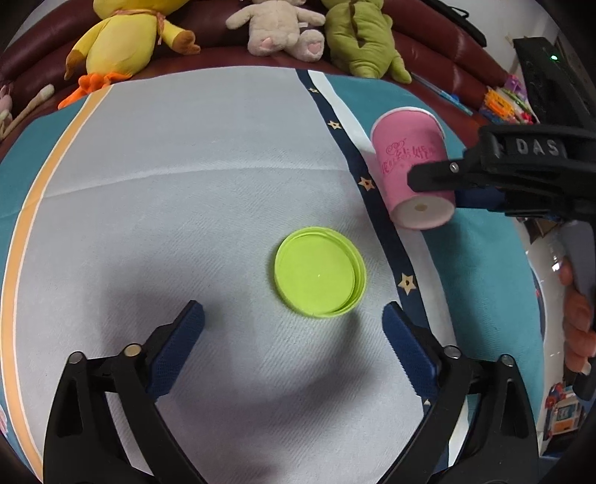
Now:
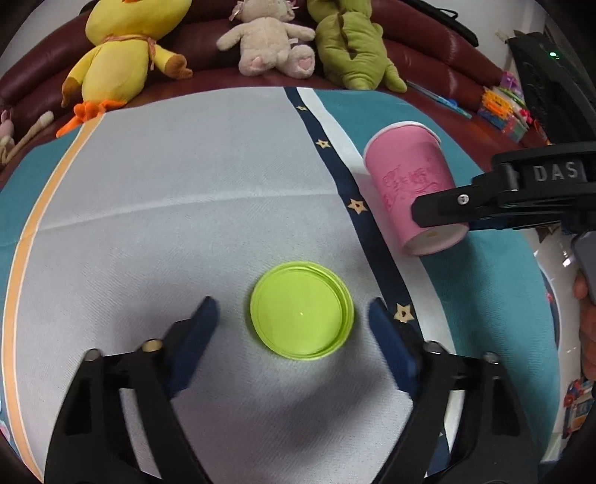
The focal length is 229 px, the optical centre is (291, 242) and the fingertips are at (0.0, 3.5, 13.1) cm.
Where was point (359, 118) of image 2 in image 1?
[367, 104]
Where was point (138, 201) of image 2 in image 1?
[151, 167]
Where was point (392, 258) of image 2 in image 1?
[396, 232]
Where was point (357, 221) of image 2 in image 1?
[366, 197]
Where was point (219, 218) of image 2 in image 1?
[237, 186]
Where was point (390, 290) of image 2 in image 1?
[395, 260]
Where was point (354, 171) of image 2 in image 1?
[363, 151]
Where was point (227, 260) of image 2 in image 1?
[247, 225]
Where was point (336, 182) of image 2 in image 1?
[347, 160]
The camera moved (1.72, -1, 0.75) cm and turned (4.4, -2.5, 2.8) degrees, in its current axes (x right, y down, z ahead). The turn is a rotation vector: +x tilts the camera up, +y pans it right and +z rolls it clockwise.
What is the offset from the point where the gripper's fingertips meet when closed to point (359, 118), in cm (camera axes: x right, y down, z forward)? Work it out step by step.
Same point in image 1: (367, 104)
Lens distortion: too large to triangulate
Estimated depth ~ 26.9 cm
Right of the camera ~ 9.3 cm
Down from the camera ~ -16.9 cm
From the fingertips = (right, down, depth) - fingertips = (9.3, -16.9, 26.9) - (0.0, 3.5, 13.1) = (9.3, -20.4, 13.8) cm
Between the fingers? no
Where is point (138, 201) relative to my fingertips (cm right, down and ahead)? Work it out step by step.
Same point in image 1: (151, 167)
Lens distortion: too large to triangulate
Estimated depth ~ 15.5 cm
Right of the camera ~ -12.5 cm
Down from the camera ~ -3.4 cm
From the fingertips = (right, down, depth) - fingertips = (-12.5, -3.4, 15.5) - (0.0, 3.5, 13.1) = (-12.5, -6.9, 2.4) cm
Between the fingers? no
